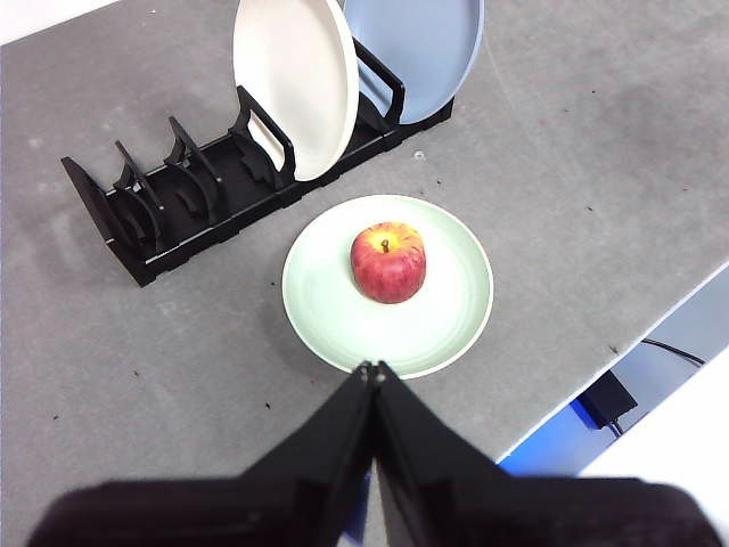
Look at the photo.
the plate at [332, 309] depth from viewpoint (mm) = 499
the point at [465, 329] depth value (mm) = 475
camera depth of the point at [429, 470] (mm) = 80
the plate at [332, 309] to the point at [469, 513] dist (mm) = 449
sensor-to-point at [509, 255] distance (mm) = 530
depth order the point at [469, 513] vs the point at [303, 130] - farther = point at [303, 130]
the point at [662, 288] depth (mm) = 512
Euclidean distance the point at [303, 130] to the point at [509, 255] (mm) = 253
